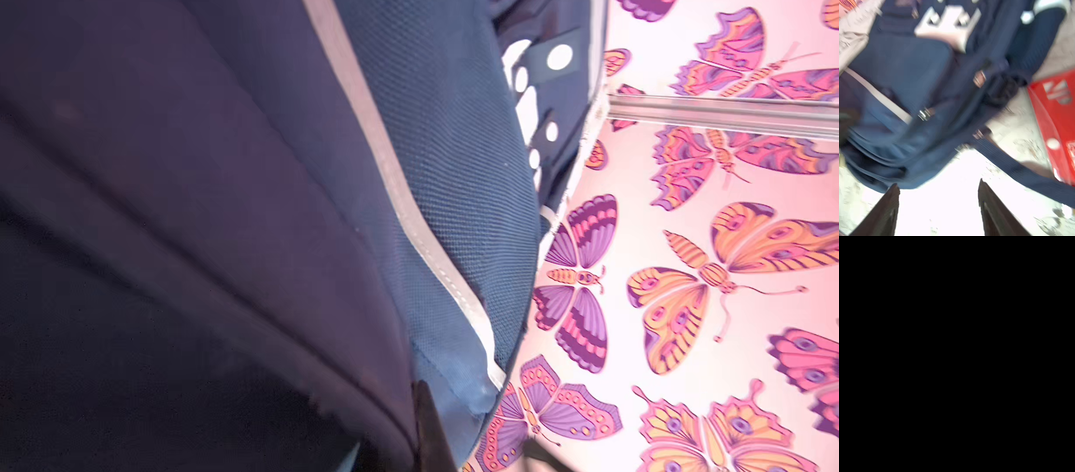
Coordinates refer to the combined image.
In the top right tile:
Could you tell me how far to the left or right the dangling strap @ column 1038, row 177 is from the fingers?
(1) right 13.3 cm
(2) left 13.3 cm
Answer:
1
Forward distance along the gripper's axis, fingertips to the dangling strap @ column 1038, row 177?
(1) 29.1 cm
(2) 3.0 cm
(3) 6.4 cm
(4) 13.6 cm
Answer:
3
